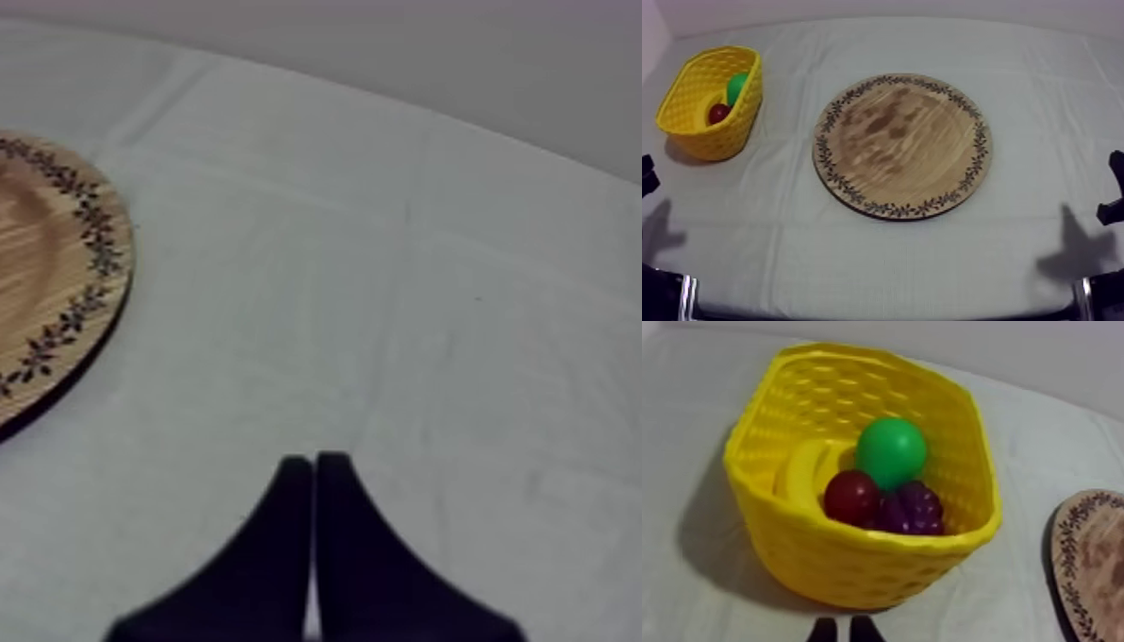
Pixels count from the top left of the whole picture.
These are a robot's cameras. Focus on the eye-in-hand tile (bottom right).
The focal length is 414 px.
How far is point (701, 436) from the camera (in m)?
0.424
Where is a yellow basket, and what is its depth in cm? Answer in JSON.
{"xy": [796, 550], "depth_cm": 24.6}
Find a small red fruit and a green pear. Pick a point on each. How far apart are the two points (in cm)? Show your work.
Small red fruit: at (852, 496), depth ≈ 32.6 cm
Green pear: at (891, 450), depth ≈ 35.4 cm
Difference in the image plane ≈ 5.6 cm
Depth difference = 35.4 - 32.6 = 2.8 cm
Total distance = √(difference in the image plane² + depth difference²) = √(5.6² + 2.8²) = 6.3 cm
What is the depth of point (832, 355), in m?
0.363
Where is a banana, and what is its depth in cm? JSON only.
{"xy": [801, 470], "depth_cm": 37.9}
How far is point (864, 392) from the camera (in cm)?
38.7
